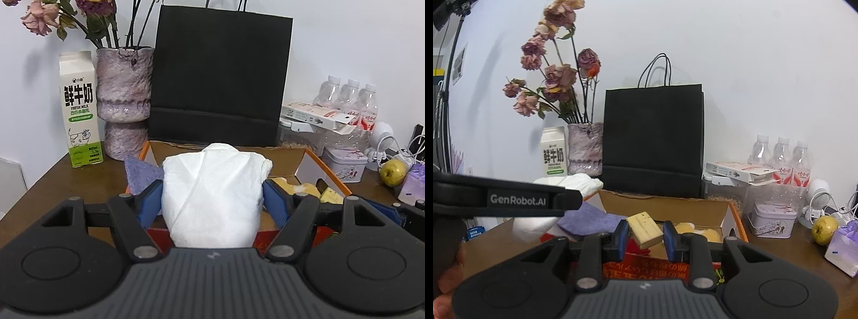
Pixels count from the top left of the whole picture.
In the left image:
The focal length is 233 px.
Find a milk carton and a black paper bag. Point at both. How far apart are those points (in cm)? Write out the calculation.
Milk carton: at (80, 109), depth ≈ 39.6 cm
Black paper bag: at (220, 75), depth ≈ 42.2 cm
Gap in the image plane ≈ 27.8 cm
Depth gap = 42.2 − 39.6 = 2.6 cm
Total distance = √(gap in the image plane² + depth gap²) = √(27.8² + 2.6²) = 27.9 cm
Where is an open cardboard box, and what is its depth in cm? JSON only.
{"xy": [290, 161], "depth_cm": 46.7}
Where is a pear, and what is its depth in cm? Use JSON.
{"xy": [393, 172], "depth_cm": 42.1}
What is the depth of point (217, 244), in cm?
11.0
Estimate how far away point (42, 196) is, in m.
0.316
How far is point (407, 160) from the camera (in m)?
0.487
